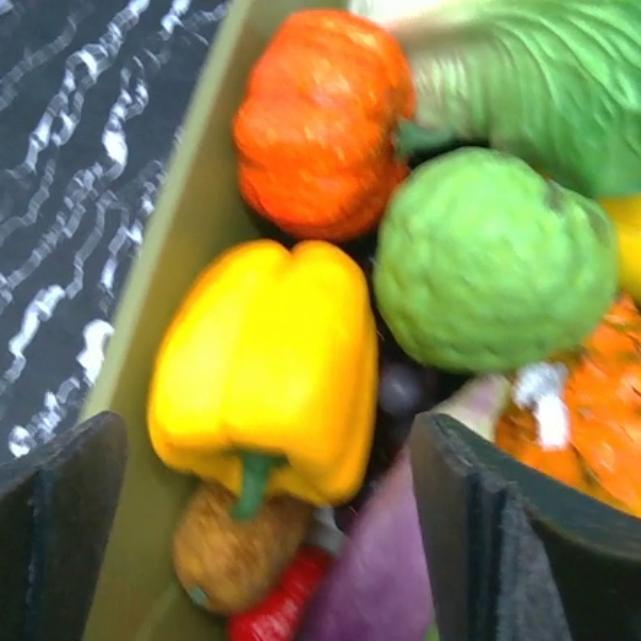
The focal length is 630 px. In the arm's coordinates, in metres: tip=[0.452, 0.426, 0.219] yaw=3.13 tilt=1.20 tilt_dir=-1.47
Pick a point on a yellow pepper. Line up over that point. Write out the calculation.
Yellow pepper: at (264, 378)
Spot straight below the gripper: (301, 444)
Gap right in the image ≈ -0.009 m
Gap up in the image ≈ 0.019 m
Image right, in the arm's axes = (cos(yaw), sin(yaw)) = (cos(3.13), sin(3.13)) = (-1.000, 0.012)
Image up, in the arm's axes = (-sin(yaw), cos(yaw)) = (-0.012, -1.000)
Move = gap right × image right + gap up × image up = -0.009 × (-1.000, 0.012) + 0.019 × (-0.012, -1.000) = (0.009, -0.019) m
Target = tip + move = (0.452, 0.426) + (0.009, -0.019) = (0.461, 0.407) m
Length of the move = √(0.009² + (-0.019)²) = 0.021 m
Already lined up (within 0.02 m)? 0.021 ≥ 0.02, so no
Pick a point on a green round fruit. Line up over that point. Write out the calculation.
Green round fruit: at (494, 272)
Spot straight below the gripper: (301, 444)
Gap right in the image ≈ 0.057 m
Gap up in the image ≈ 0.043 m
Image right, in the arm's axes = (cos(yaw), sin(yaw)) = (cos(3.13), sin(3.13)) = (-1.000, 0.012)
Image up, in the arm's axes = (-sin(yaw), cos(yaw)) = (-0.012, -1.000)
Move = gap right × image right + gap up × image up = 0.057 × (-1.000, 0.012) + 0.043 × (-0.012, -1.000) = (-0.058, -0.042) m
Target = tip + move = (0.452, 0.426) + (-0.058, -0.042) = (0.394, 0.384) m
Length of the move = √((-0.058)² + (-0.042)²) = 0.072 m
Already lined up (within 0.02 m)? 0.072 ≥ 0.02, so no
